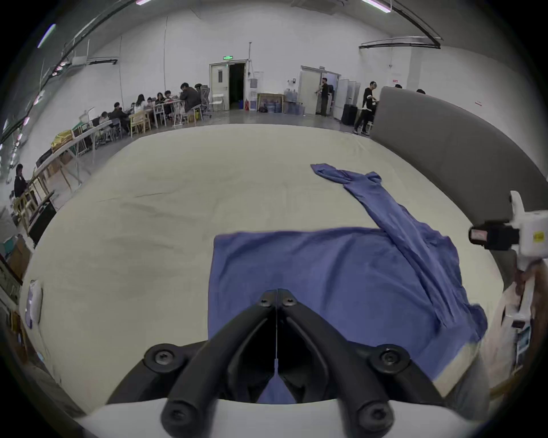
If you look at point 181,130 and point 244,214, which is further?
point 181,130

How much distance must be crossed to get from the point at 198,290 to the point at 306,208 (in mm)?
276

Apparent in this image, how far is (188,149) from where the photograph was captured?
2.070 feet

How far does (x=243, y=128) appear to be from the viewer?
3.051 ft

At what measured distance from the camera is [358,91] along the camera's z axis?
4.315 metres

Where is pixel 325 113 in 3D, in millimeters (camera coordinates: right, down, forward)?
(2221, -4650, 5880)

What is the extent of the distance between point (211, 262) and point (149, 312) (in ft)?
0.436

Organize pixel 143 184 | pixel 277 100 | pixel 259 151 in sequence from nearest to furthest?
pixel 143 184
pixel 259 151
pixel 277 100

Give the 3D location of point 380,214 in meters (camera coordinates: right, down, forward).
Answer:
(0.260, -0.012, 0.344)

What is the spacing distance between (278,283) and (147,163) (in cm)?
70.8

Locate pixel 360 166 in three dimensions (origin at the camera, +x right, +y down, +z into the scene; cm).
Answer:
(36.0, -22.0, 59.4)

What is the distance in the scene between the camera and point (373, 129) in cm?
107.7

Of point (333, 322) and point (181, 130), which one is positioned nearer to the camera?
point (333, 322)

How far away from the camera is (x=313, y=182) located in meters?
0.455

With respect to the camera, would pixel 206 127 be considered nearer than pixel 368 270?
No

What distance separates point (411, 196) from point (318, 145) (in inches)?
19.68

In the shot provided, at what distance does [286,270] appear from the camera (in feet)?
0.789

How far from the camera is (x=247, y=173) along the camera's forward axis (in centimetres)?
46.6

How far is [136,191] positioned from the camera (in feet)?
1.244

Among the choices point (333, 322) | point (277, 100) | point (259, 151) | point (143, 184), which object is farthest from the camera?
point (277, 100)

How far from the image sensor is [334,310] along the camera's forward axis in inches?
7.78

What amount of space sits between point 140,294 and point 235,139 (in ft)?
2.492

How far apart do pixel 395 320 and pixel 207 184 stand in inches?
20.15
